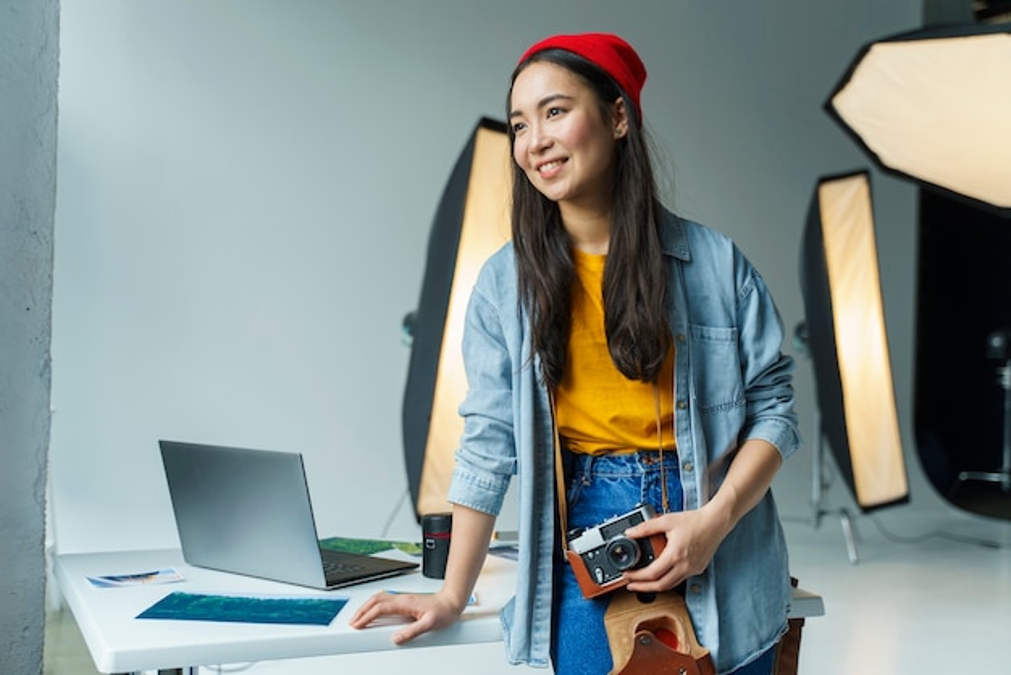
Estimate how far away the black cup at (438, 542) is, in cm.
182.5
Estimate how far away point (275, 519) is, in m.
1.726
